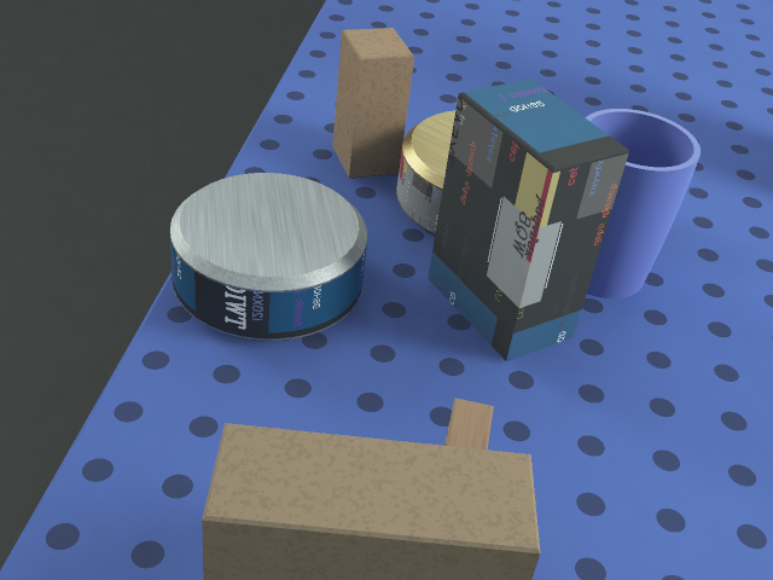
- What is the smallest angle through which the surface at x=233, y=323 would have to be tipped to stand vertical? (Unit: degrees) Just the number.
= 0
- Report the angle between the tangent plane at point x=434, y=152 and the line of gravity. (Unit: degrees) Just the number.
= 90
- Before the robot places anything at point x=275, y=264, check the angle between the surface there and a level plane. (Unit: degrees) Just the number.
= 0
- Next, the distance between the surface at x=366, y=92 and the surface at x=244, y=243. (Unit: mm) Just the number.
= 123
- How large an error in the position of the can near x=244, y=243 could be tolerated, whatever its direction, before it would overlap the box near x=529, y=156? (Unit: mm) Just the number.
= 32
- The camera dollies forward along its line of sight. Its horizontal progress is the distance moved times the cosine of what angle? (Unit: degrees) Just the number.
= 39
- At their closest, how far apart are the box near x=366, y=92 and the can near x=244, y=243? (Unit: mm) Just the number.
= 57
